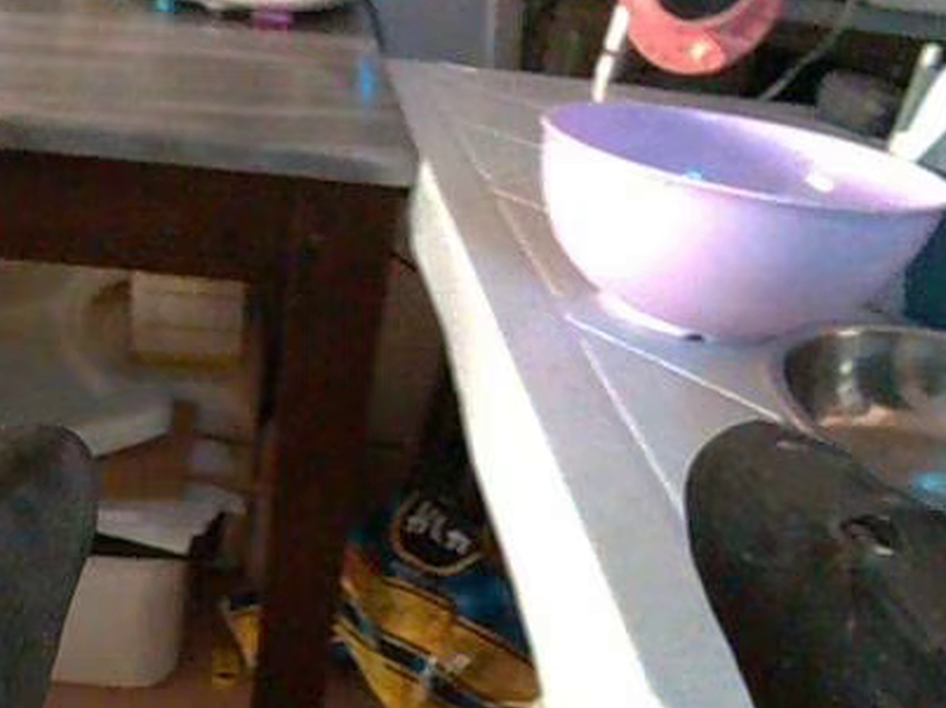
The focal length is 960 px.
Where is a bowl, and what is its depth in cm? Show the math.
Position in the image: (740, 212)
Opposite edges: (545, 195), (908, 261)
Size in pixels = √((908 - 545)² + (261 - 195)²) = 369 px
Physical size ≈ 11.9 cm
Distance = focal length · physical size / size in pixels = 960 · 11.9 / 369 = 31.0 cm
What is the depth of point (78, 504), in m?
0.094
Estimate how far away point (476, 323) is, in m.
0.363
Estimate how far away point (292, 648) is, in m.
0.758
